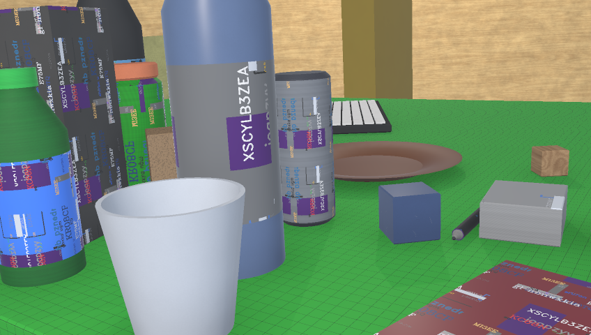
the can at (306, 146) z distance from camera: 48.4 centimetres
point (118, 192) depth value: 33.4 centimetres
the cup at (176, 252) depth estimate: 28.7 centimetres
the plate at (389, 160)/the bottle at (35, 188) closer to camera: The bottle
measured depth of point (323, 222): 50.6 centimetres
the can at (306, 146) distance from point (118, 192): 19.1 centimetres
